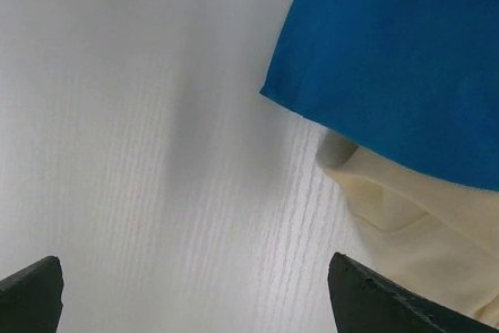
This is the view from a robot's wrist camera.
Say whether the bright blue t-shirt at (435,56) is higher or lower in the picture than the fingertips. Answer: higher
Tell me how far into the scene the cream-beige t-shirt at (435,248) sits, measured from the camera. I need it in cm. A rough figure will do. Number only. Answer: 18
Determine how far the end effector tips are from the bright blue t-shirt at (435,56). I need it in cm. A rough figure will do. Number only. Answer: 12
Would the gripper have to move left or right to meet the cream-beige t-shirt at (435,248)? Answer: right
